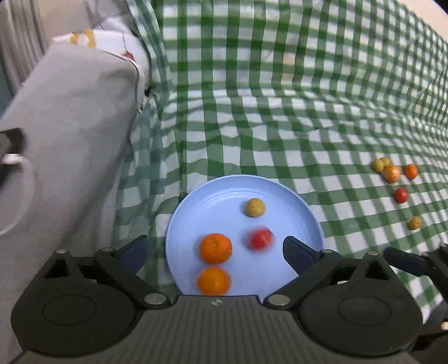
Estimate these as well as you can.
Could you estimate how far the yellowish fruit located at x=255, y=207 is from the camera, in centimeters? I'd say 27.0 centimeters.
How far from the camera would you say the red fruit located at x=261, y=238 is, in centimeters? 24.6 centimeters, roughly.
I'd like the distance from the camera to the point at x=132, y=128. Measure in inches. I'd estimate 13.3 inches.
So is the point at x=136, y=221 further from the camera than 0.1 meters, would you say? Yes
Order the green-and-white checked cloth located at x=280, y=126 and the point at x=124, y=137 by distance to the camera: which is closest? The point at x=124, y=137, it seems.
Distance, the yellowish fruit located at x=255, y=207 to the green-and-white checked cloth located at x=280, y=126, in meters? Just about 0.211 meters.
